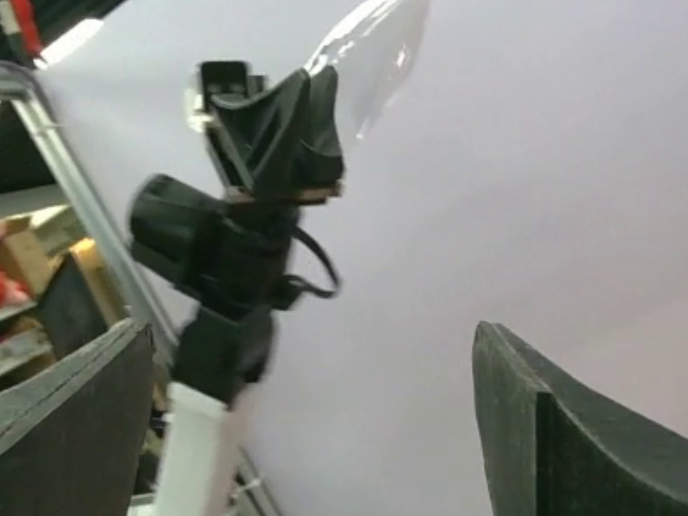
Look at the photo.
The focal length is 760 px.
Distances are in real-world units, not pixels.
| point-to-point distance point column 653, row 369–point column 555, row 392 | 793 mm |
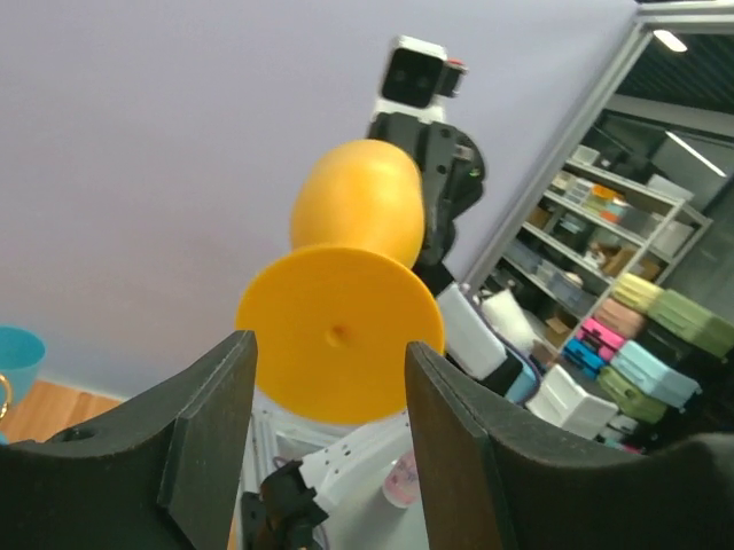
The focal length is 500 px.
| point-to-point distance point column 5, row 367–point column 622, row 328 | 4175 mm |
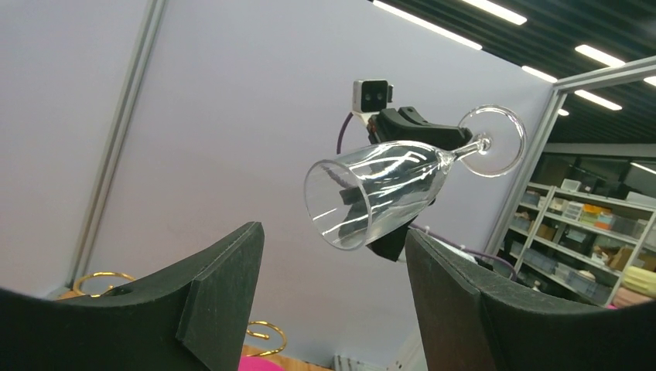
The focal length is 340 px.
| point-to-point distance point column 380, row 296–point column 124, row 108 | 823 mm |
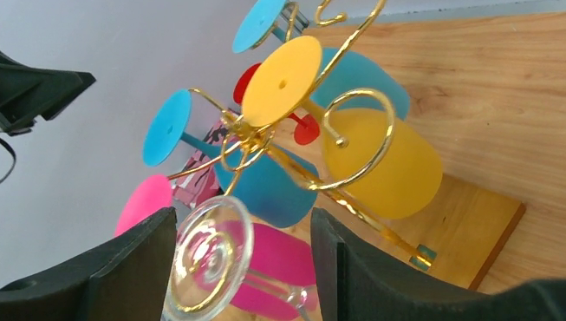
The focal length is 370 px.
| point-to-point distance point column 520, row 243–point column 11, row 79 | 550 mm |
